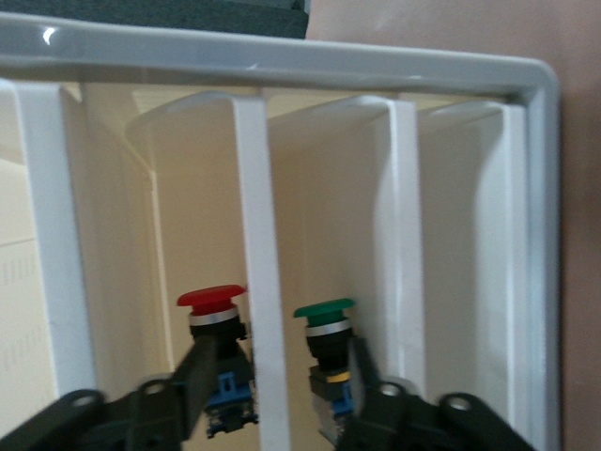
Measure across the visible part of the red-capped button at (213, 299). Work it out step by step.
Physical size ≈ 3.2 cm
Opposite edges: (183, 306), (239, 294)
Size in the image = √((239 − 183)² + (306 − 294)²) = 57 px
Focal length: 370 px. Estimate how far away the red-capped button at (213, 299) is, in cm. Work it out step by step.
Depth = focal length × physical size / size in the image = 370 × 3.2 / 57 = 20.8 cm
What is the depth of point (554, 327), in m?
0.188
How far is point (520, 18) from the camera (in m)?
0.202
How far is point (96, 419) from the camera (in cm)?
10.2
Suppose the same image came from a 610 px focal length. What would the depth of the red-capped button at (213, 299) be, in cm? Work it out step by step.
Depth = focal length × physical size / size in the image = 610 × 3.2 / 57 = 34.2 cm
